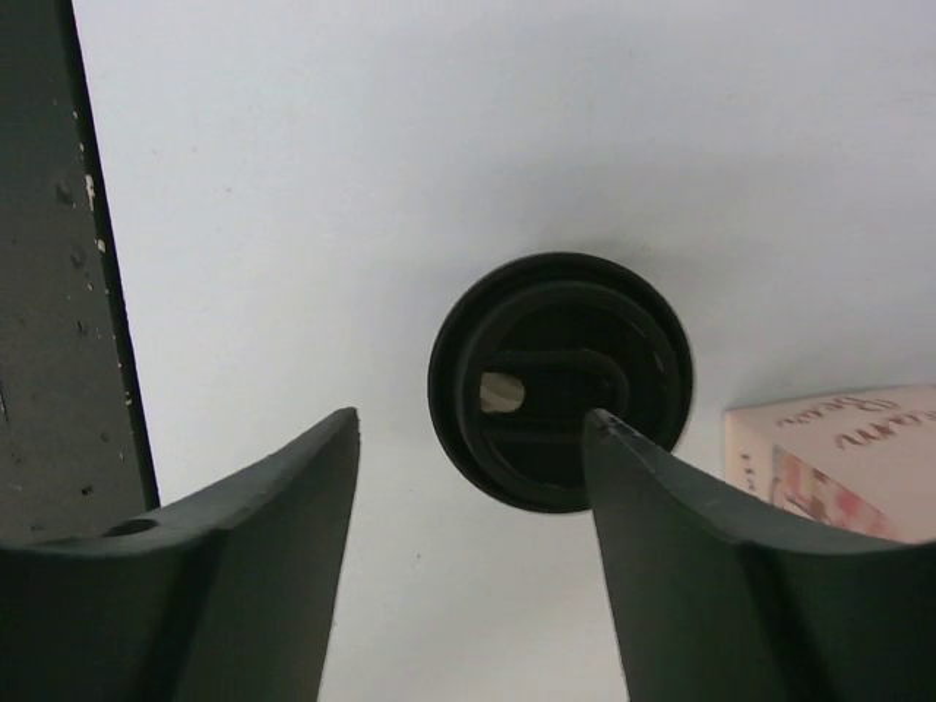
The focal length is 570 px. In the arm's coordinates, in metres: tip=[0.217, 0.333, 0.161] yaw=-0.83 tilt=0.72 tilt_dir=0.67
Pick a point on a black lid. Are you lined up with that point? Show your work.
Black lid: pixel (557, 337)
Where the gripper would land, going straight down: (465, 393)
Error right in the picture ≈ 0.029 m
Error up in the picture ≈ 0.017 m
Picture right, in the arm's axes = (cos(yaw), sin(yaw)) = (cos(-0.83), sin(-0.83)) = (0.675, -0.738)
Picture up, in the arm's axes = (-sin(yaw), cos(yaw)) = (0.738, 0.675)
Move = error right · picture right + error up · picture up = 0.029 · (0.675, -0.738) + 0.017 · (0.738, 0.675) = (0.032, -0.010) m
New position = tip + move = (0.217, 0.333) + (0.032, -0.010) = (0.249, 0.323) m
Length of the move = √(0.032² + (-0.010)²) = 0.034 m
Lined up (within 0.02 m)? 0.034 ≥ 0.02, so no
